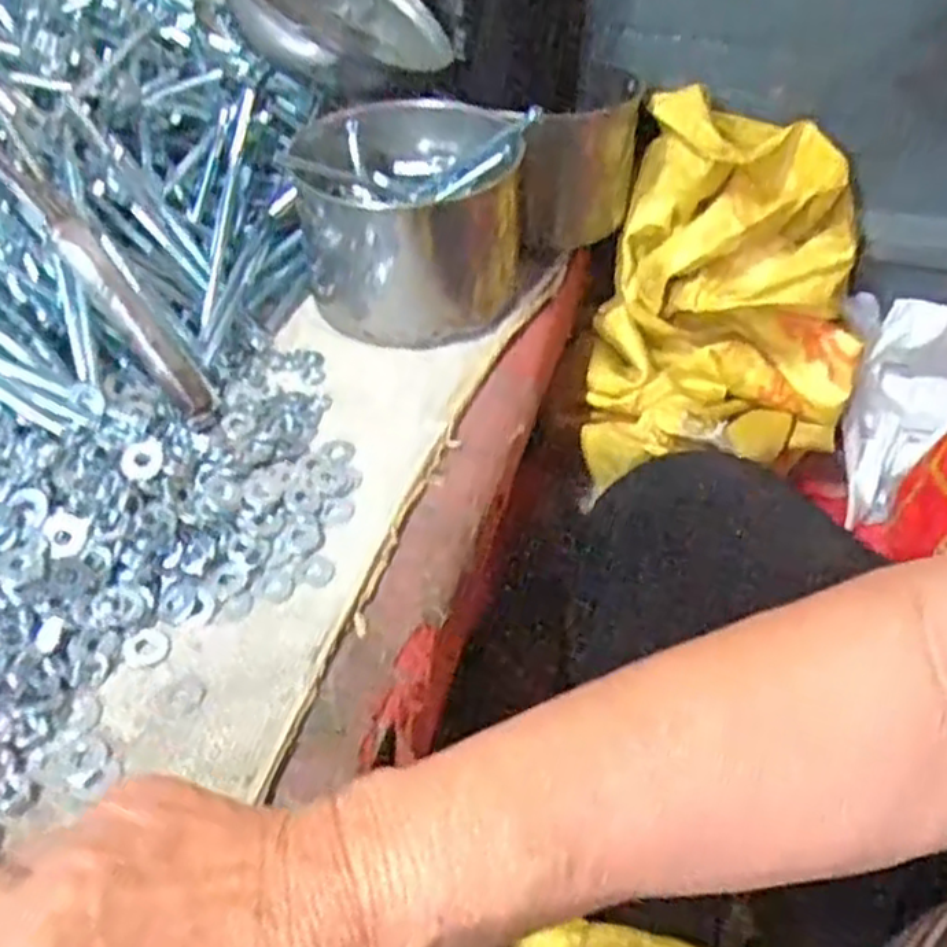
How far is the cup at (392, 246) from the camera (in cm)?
56.7
